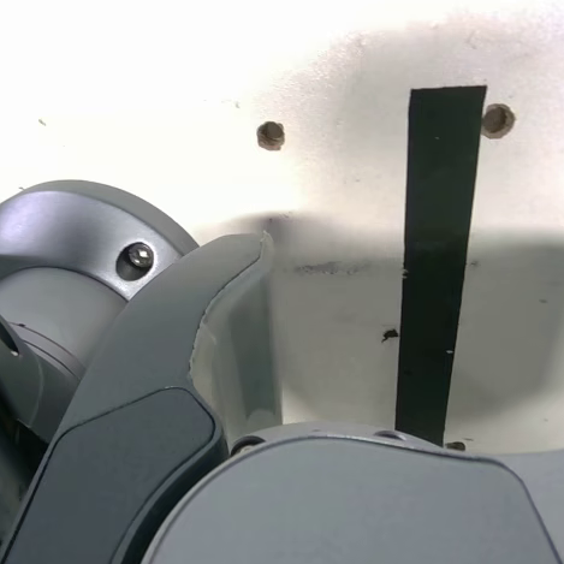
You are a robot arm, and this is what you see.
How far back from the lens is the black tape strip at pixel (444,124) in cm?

13.2

